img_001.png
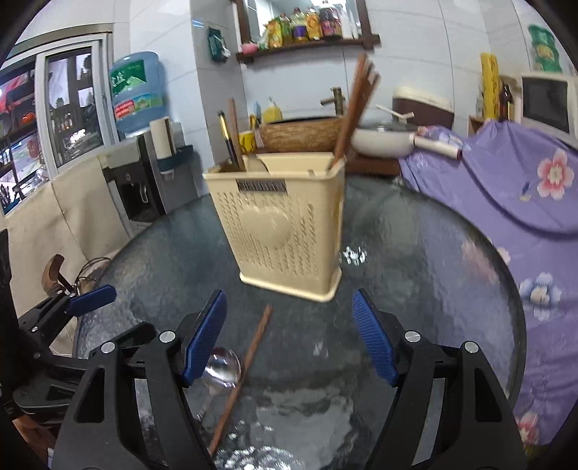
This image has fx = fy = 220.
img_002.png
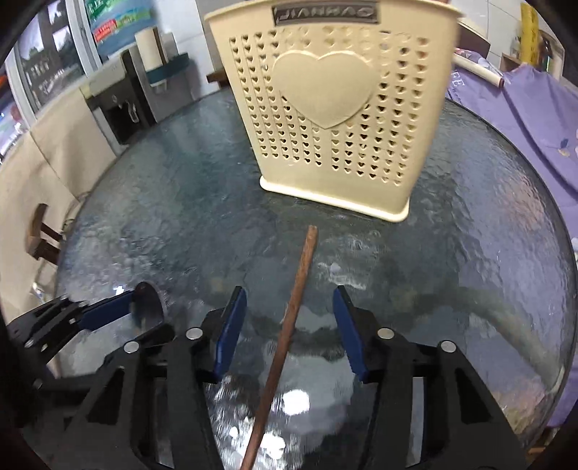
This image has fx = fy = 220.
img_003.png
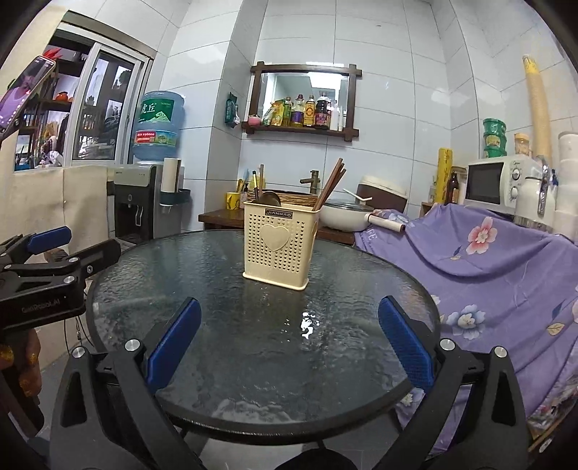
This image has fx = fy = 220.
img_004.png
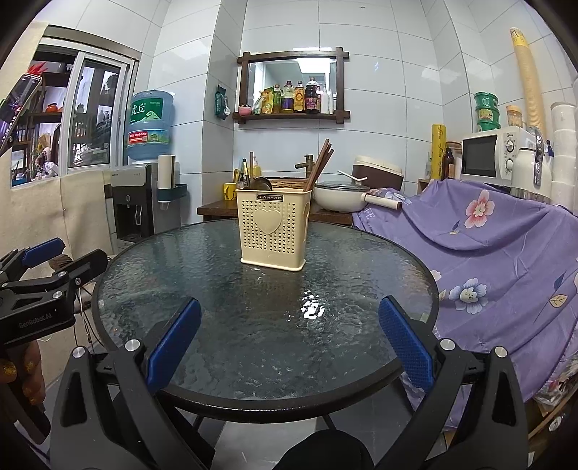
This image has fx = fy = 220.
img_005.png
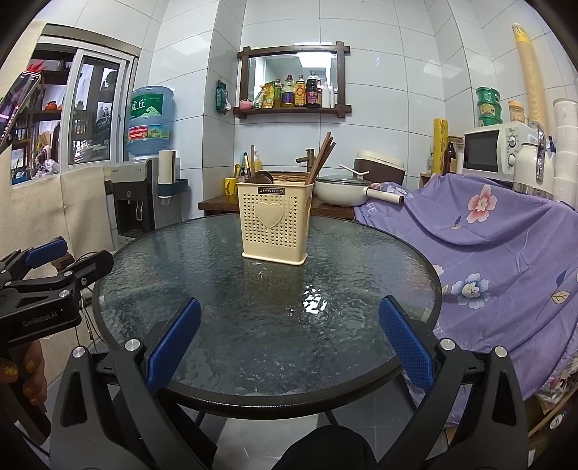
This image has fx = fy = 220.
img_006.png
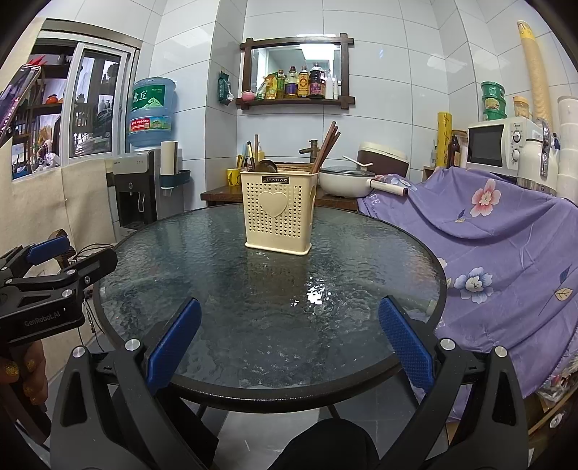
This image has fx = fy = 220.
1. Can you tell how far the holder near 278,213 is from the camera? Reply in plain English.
I'd say 16.4 in.
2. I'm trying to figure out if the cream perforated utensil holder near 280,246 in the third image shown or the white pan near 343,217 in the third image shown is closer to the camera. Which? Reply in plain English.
The cream perforated utensil holder is closer.
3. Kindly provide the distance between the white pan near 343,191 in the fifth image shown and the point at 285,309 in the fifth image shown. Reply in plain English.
Just about 30.3 in.
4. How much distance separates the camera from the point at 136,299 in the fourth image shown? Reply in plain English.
The camera is 12.0 in from the point at 136,299 in the fourth image shown.
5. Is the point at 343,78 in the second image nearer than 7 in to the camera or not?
yep
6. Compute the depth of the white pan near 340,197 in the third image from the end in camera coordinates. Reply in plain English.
The camera is 38.8 in from the white pan near 340,197 in the third image from the end.
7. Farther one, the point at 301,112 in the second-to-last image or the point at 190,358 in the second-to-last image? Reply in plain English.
I think the point at 301,112 in the second-to-last image.
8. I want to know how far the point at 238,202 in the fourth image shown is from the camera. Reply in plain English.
It's 17.1 in away.
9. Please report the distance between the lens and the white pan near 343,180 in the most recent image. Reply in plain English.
I'd estimate 37.7 in.
